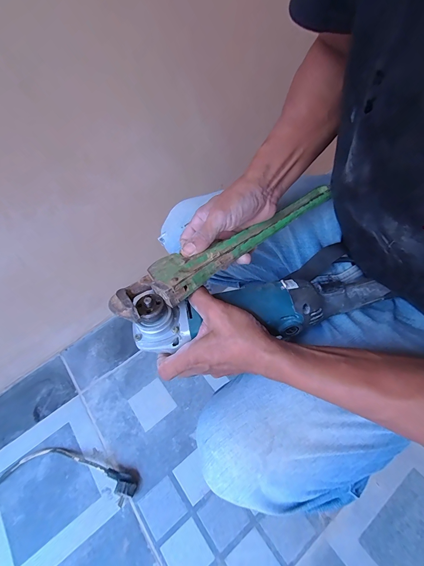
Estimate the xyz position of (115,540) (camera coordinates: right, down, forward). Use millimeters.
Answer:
(-176, 471, 520)

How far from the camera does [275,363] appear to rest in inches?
10.29

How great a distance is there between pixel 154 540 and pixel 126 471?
4.94 inches

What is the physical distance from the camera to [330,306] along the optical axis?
1.118 feet

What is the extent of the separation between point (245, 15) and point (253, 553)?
97.5 centimetres

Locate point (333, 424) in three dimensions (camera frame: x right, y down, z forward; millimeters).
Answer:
(117, 137, 275)

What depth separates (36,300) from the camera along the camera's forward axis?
0.627 metres

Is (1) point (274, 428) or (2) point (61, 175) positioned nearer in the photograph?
(1) point (274, 428)

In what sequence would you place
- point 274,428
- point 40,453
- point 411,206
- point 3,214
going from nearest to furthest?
point 411,206, point 274,428, point 3,214, point 40,453

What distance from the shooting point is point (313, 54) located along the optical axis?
1.172 ft

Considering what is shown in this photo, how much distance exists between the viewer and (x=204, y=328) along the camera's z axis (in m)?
0.296

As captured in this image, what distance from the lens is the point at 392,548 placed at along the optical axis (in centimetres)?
49.0

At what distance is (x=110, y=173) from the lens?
593 millimetres

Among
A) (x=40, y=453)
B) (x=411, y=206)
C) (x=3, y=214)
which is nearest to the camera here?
(x=411, y=206)

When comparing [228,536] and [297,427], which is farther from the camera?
[228,536]

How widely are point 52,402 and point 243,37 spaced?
89.3cm

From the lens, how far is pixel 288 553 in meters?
0.490

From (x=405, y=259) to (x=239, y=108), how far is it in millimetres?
560

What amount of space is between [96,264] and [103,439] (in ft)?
1.289

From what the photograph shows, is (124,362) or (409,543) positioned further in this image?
(124,362)

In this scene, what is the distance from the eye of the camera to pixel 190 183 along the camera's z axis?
0.716m

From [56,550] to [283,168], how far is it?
0.751 meters

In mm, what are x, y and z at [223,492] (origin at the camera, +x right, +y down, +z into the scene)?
(11, 206, 279)
